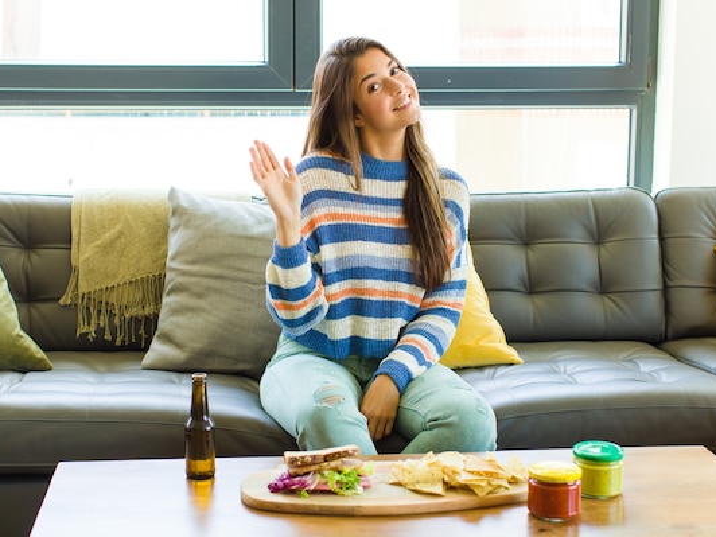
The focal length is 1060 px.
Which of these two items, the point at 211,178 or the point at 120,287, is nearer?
the point at 120,287

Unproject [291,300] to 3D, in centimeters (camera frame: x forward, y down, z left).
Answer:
(216, 7, 14)

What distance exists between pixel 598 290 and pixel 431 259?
0.79 meters

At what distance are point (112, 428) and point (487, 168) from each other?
5.52ft

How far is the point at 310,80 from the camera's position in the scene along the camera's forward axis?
3208 mm

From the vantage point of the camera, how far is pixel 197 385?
169cm

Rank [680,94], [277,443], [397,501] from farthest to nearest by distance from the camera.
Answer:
[680,94]
[277,443]
[397,501]

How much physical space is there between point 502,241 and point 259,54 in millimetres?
968

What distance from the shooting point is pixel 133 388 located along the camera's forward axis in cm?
232

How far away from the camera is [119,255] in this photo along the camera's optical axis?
2734 mm

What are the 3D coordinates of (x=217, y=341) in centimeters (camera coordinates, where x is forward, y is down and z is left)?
(256, 18, 34)

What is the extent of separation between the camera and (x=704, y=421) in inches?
90.7

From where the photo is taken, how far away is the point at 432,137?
3357mm

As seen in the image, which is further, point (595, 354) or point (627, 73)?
point (627, 73)

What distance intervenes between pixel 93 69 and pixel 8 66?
0.24 metres

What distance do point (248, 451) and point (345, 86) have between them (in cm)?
83

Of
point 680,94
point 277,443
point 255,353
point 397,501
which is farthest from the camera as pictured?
point 680,94

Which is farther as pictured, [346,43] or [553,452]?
[346,43]

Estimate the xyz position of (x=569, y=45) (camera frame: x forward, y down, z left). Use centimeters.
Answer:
(335, -71, -67)

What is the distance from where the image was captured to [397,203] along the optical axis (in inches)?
93.2

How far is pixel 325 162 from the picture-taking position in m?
2.36

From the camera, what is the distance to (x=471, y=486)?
1.58 m

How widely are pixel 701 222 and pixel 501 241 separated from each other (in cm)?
58
